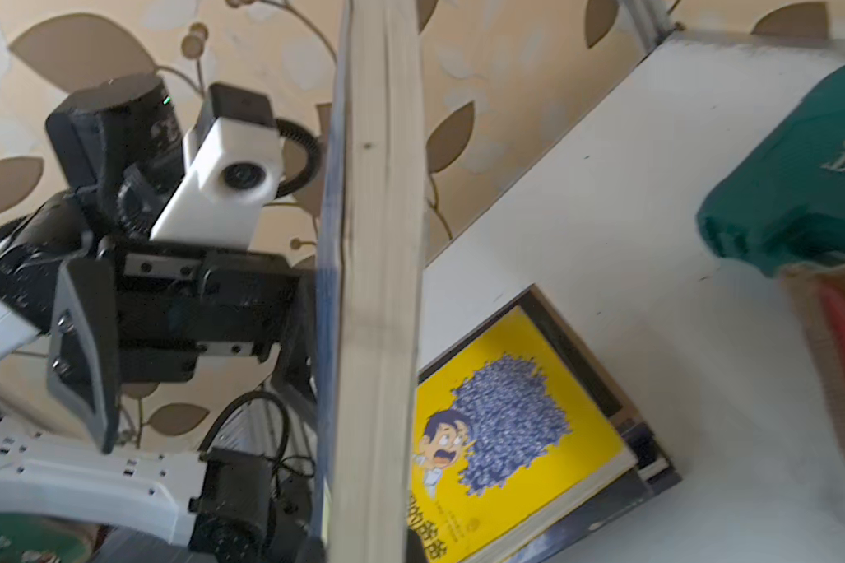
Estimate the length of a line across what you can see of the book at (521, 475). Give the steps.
Real size ≈ 16.4 cm
Edge pixels: (446, 353), (565, 547)
Size in the image = sqrt((565 - 446)^2 + (547 - 353)^2) = 228 px
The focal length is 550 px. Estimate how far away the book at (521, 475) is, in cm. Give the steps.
Depth = focal length * real size / size in the image = 550 * 16.4 / 228 = 39.6 cm
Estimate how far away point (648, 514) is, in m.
0.405
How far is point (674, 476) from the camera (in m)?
0.388
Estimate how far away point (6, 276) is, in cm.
34.8
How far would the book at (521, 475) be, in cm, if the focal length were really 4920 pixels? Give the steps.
Depth = focal length * real size / size in the image = 4920 * 16.4 / 228 = 353.9 cm
